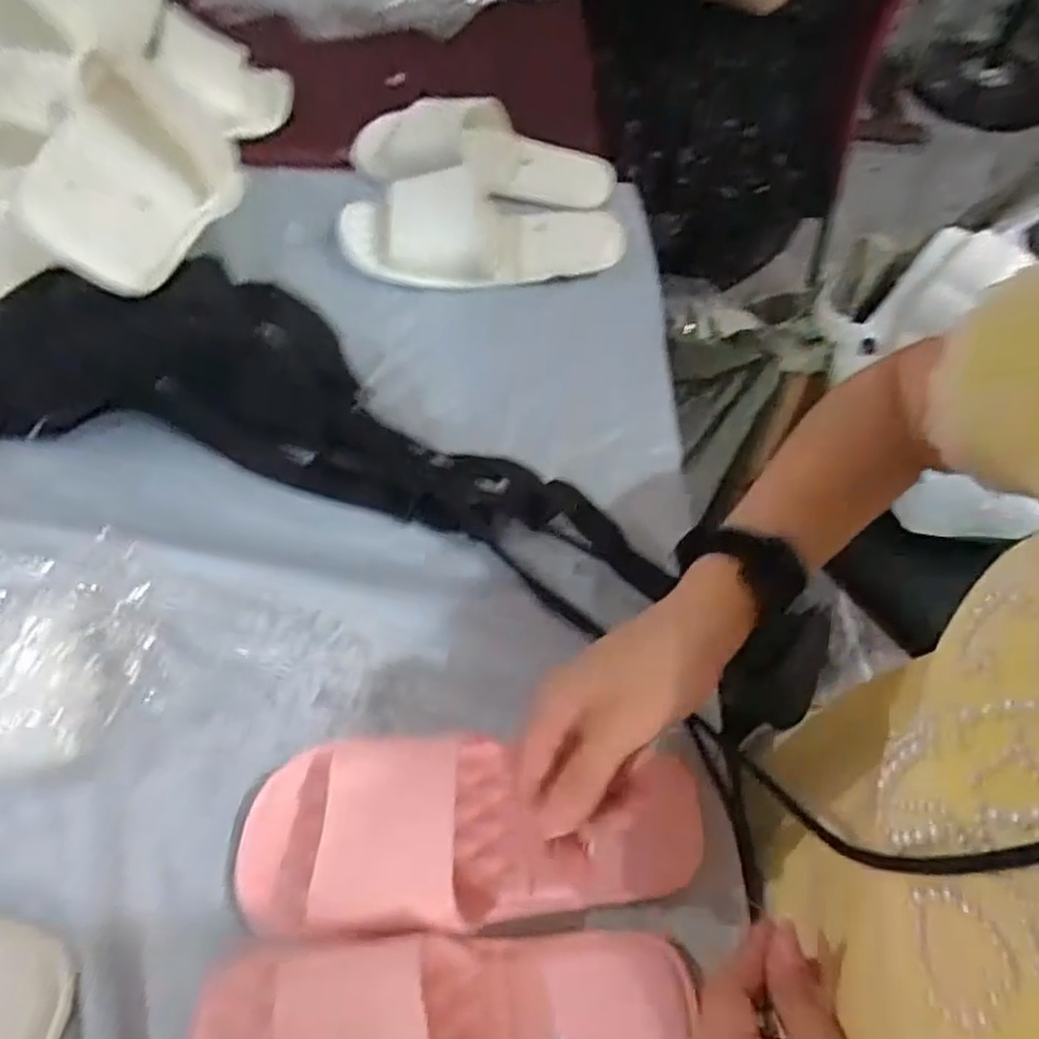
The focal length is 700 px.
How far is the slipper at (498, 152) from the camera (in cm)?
64.7
